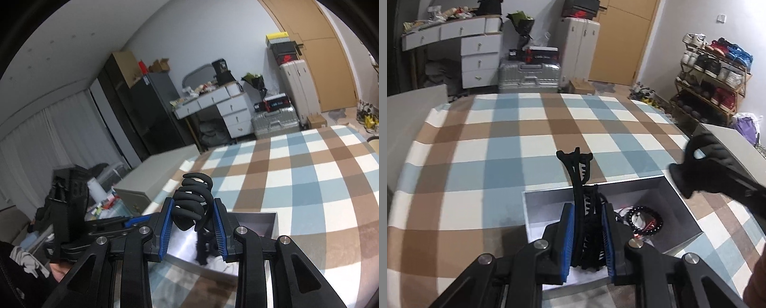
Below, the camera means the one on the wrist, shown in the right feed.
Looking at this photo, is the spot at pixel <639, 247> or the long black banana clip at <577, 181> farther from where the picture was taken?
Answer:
It would be the long black banana clip at <577, 181>.
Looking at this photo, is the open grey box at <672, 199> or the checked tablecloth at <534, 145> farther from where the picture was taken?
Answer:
It would be the checked tablecloth.
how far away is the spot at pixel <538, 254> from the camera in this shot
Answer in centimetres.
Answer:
It's about 7.0 cm away.
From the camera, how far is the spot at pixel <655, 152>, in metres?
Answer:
It's roughly 0.383 m from the lens.
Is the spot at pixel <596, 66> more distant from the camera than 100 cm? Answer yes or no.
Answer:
yes
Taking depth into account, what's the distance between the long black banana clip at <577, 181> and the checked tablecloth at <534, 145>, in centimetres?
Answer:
The distance is about 21.3 cm.
